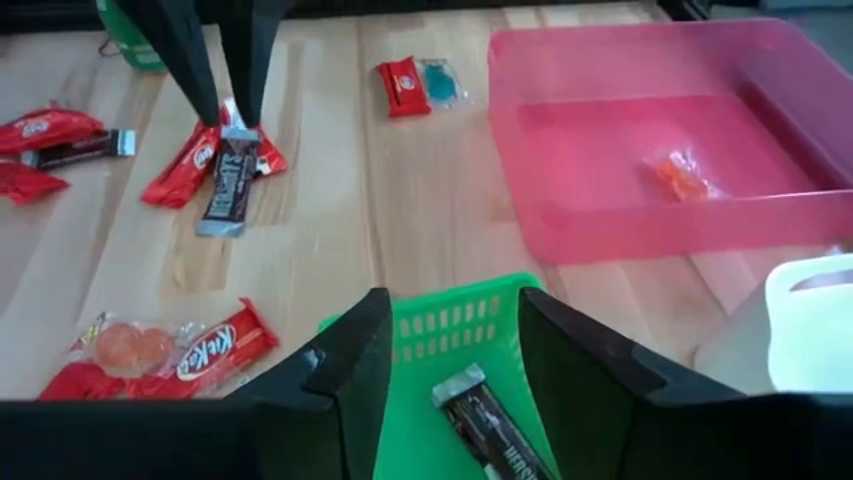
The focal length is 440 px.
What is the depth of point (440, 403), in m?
0.232
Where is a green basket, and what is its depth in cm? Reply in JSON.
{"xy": [429, 331], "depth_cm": 23.0}
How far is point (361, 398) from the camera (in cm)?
7.2
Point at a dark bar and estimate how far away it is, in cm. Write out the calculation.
Pixel: (483, 416)
Opposite edges: (468, 450), (512, 420)
Apparent size = sqrt((512 - 468)**2 + (450 - 420)**2) = 53 px
Actual size ~ 2.7 cm
Depth = focal length * actual size / apparent size = 440 * 2.7 / 53 = 22.4 cm
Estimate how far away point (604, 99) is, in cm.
39.7
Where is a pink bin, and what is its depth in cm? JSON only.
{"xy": [640, 148], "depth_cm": 36.0}
